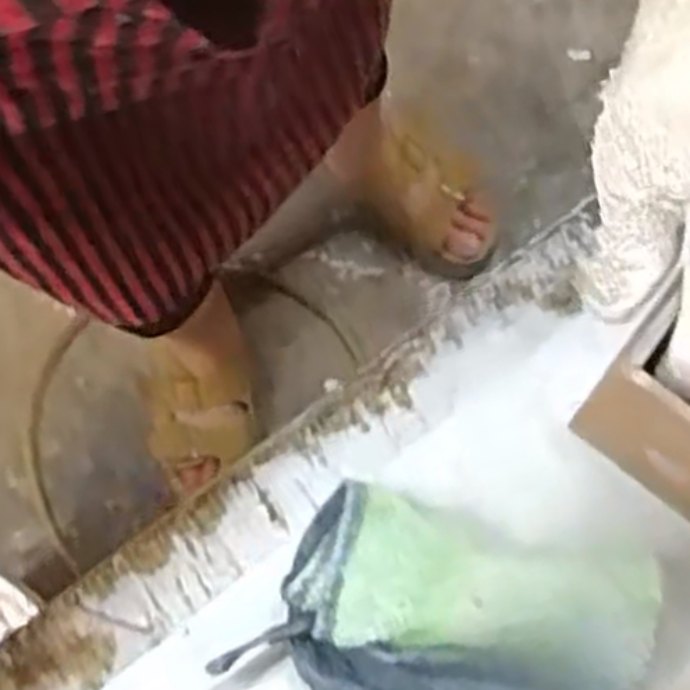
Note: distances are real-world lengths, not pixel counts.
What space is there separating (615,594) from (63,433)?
880 mm

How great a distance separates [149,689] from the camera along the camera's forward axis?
404mm

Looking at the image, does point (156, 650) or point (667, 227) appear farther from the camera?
point (156, 650)

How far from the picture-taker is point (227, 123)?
60.6 centimetres

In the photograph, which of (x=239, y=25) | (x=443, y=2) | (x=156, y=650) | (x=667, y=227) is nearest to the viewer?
(x=667, y=227)

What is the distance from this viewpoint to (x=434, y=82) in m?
1.215

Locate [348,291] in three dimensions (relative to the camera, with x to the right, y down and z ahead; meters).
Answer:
(0.005, -0.060, 1.161)

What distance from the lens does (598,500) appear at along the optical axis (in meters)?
0.412

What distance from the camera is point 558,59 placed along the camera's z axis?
1.214 m

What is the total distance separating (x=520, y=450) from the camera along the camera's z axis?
1.378ft

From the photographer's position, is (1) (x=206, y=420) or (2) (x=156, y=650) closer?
(2) (x=156, y=650)

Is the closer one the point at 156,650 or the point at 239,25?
the point at 239,25

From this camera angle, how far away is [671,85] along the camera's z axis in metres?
0.281

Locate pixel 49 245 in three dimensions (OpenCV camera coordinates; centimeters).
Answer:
(-16.2, -5.6, 59.7)

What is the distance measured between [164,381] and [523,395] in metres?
0.717

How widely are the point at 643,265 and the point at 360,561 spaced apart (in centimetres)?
14.0

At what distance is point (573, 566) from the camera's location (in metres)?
0.366

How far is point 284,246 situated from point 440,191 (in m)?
0.190

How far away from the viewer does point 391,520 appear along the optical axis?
1.264ft

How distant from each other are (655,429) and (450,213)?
30.63 inches

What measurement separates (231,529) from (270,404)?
0.721m

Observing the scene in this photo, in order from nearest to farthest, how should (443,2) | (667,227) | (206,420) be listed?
1. (667,227)
2. (206,420)
3. (443,2)

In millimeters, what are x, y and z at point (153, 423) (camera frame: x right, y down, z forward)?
(-189, 76, 1090)
